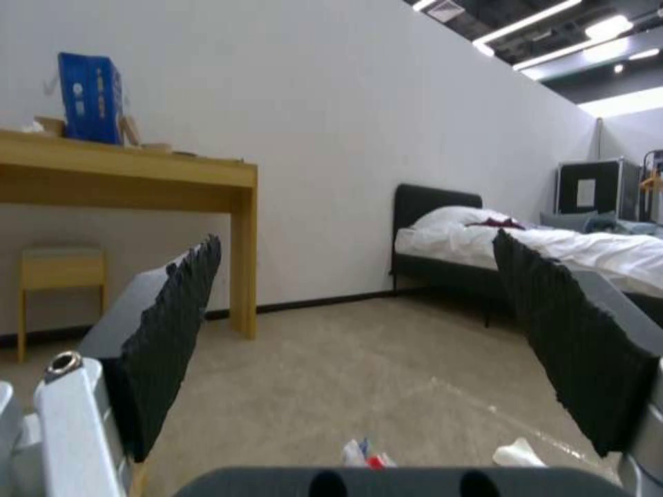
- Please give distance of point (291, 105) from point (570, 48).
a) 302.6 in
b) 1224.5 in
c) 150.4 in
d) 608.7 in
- a
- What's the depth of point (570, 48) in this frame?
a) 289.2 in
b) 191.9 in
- a
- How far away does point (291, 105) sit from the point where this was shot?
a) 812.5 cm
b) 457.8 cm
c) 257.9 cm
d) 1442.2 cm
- c
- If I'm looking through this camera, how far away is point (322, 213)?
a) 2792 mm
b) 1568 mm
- a
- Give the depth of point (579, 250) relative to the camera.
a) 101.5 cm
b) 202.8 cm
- b
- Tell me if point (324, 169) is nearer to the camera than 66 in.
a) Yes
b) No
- b
